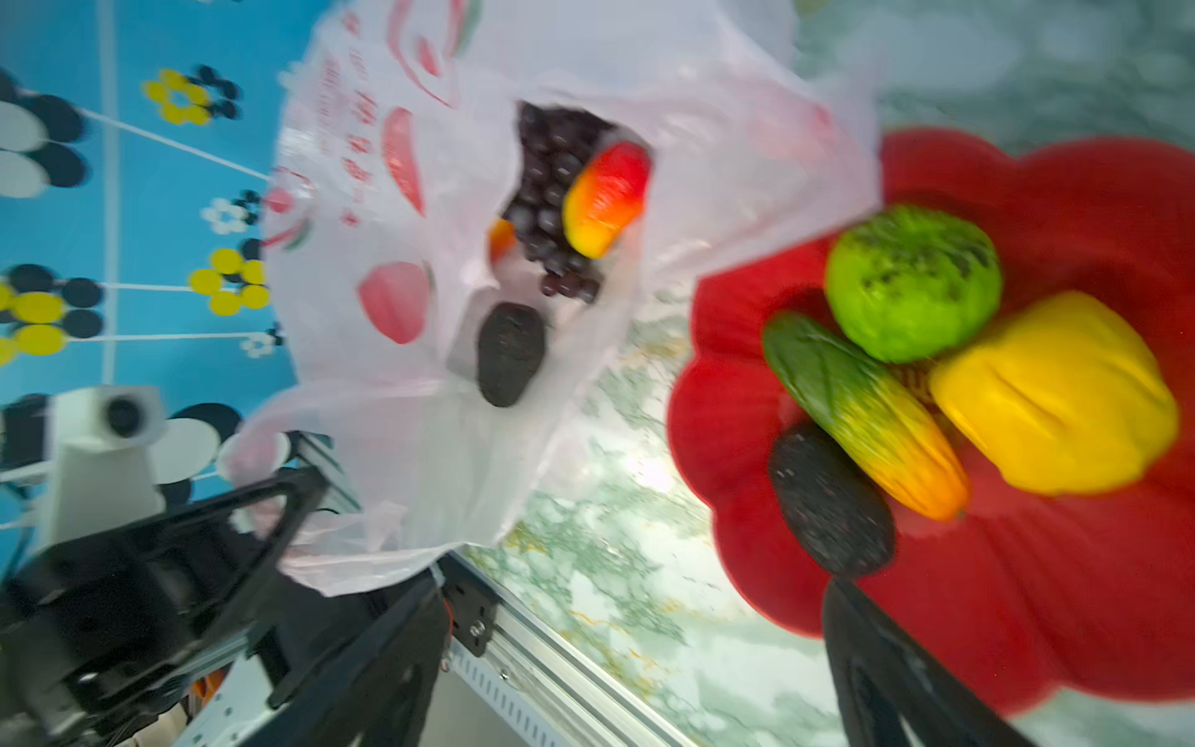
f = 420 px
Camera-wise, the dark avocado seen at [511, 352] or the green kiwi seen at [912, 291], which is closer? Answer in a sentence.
For the dark avocado seen at [511, 352] versus the green kiwi seen at [912, 291], closer to the camera is the green kiwi.
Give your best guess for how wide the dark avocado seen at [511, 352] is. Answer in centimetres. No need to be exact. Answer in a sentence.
The dark avocado seen at [511, 352] measures 5 centimetres across.
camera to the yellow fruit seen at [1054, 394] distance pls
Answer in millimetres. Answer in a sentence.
Relative to the camera, the yellow fruit seen at [1054, 394] sits at a depth of 157 millimetres.
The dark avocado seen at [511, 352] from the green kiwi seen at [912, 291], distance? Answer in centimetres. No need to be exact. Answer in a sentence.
The actual distance between the dark avocado seen at [511, 352] and the green kiwi seen at [912, 291] is close to 27 centimetres.
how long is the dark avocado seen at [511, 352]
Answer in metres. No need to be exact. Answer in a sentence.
At its longest, the dark avocado seen at [511, 352] measures roughly 0.08 metres.
